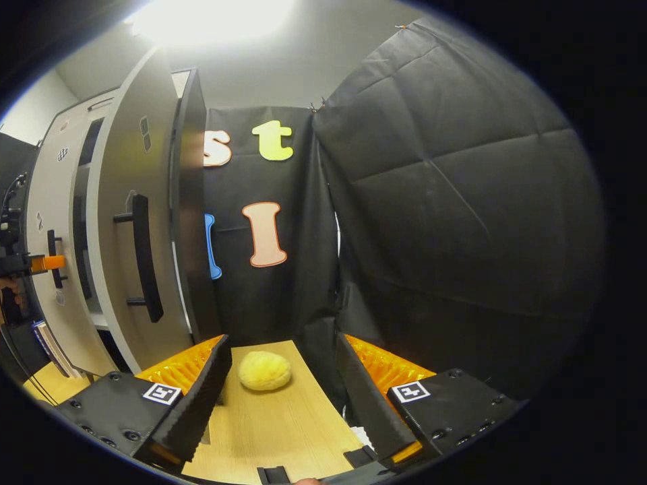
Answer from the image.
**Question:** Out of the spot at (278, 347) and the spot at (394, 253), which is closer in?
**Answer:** The spot at (394, 253).

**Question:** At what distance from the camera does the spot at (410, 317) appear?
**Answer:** Roughly 22 in.

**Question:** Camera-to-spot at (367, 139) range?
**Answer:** Roughly 24 in.

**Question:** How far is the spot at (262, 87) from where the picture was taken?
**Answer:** Roughly 36 in.

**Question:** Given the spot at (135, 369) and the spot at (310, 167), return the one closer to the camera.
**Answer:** The spot at (135, 369).

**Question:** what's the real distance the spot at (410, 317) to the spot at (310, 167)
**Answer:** Roughly 31 in.

